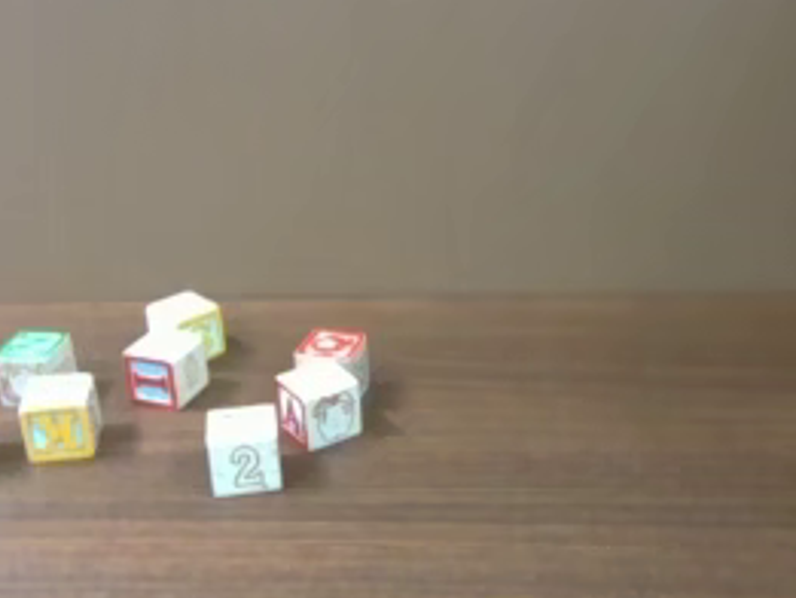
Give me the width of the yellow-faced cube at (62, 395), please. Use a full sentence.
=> For the yellow-faced cube at (62, 395), the width is 0.034 meters.
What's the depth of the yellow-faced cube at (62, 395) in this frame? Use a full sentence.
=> The yellow-faced cube at (62, 395) appears at a camera distance of 0.462 meters.
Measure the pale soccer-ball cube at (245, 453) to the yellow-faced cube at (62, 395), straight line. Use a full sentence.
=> Taking depth into account, the pale soccer-ball cube at (245, 453) and the yellow-faced cube at (62, 395) are 0.100 meters apart.
